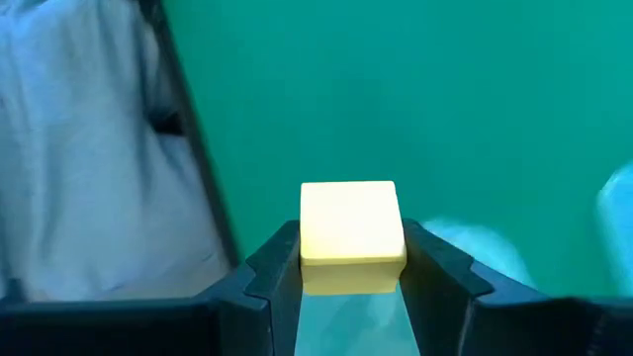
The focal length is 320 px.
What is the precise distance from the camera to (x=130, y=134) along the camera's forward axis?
1.408 ft

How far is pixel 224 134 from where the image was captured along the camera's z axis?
28.3cm

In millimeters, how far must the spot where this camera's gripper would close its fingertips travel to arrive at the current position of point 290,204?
168

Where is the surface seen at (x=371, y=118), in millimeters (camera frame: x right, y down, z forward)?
(38, -47, 251)

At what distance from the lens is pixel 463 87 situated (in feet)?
0.765

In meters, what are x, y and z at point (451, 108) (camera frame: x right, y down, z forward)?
(0.095, -0.052, 0.236)

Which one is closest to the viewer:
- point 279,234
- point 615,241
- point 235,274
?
point 235,274

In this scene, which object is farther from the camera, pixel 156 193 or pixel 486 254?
pixel 156 193

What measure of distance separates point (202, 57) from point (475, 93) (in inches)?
8.96

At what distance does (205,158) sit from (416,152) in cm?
18.3

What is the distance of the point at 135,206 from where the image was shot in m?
0.452

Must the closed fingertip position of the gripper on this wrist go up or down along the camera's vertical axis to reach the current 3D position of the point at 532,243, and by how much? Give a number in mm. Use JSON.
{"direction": "down", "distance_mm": 29}

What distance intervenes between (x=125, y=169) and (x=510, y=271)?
465mm

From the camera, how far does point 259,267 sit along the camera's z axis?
0.071 m

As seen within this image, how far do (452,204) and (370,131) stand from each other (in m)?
0.083

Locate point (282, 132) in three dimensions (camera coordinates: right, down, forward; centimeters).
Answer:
(-3.4, -3.9, 27.0)

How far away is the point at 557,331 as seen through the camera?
4.0 cm

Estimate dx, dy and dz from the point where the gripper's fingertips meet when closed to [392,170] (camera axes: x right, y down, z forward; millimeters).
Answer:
(43, -24, 141)

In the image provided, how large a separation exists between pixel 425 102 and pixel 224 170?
178 mm

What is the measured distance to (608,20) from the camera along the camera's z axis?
209 millimetres

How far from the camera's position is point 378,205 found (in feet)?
0.317

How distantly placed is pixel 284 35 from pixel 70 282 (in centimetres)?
50.2

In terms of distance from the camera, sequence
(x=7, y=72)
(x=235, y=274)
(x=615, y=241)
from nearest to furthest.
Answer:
(x=235, y=274) → (x=615, y=241) → (x=7, y=72)

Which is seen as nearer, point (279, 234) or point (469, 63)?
point (279, 234)

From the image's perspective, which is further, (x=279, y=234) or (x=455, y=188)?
(x=455, y=188)

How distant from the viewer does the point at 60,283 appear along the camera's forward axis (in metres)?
0.485

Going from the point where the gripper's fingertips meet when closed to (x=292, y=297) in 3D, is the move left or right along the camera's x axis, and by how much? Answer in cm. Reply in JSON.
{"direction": "left", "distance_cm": 1.8}
